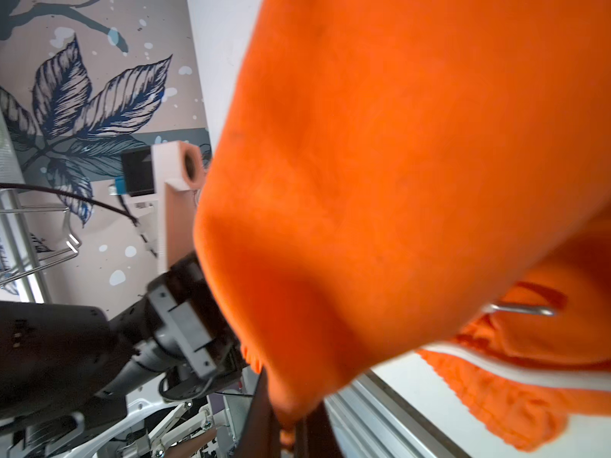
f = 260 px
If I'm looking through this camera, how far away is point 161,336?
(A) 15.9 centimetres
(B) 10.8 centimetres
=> A
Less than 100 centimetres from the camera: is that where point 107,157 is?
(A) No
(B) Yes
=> B
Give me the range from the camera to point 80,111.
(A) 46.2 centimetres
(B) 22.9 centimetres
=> A
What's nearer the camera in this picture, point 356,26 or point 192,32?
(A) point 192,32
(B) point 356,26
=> B
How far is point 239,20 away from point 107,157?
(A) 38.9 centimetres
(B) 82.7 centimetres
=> A
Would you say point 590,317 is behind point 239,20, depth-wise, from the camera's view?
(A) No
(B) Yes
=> A
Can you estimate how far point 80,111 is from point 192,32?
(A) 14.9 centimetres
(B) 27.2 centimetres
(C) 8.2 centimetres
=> B
